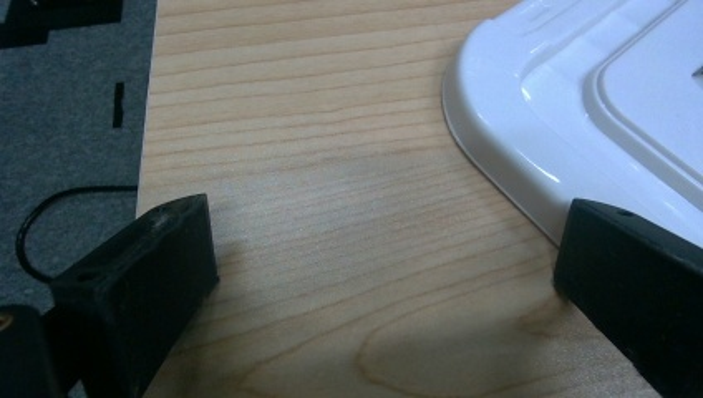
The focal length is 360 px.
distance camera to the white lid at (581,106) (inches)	4.5
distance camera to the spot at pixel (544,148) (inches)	4.0
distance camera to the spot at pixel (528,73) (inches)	4.6
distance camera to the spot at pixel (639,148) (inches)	4.2
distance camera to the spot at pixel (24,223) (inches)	30.3
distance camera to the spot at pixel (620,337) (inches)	2.8
